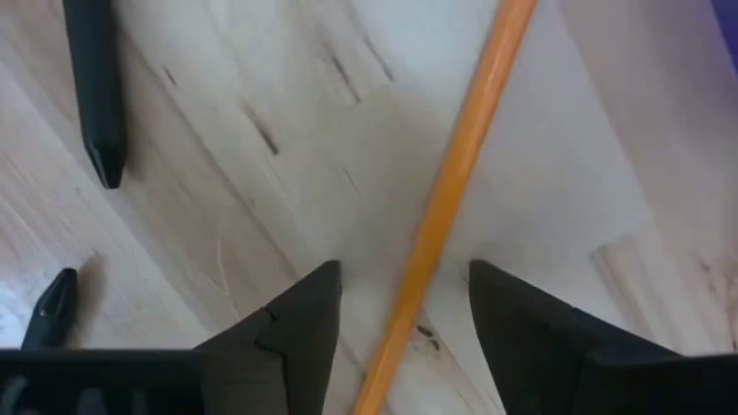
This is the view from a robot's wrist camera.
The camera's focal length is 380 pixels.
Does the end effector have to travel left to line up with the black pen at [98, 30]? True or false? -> True.
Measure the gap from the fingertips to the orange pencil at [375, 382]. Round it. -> The orange pencil at [375, 382] lies roughly 3 centimetres from the fingertips.
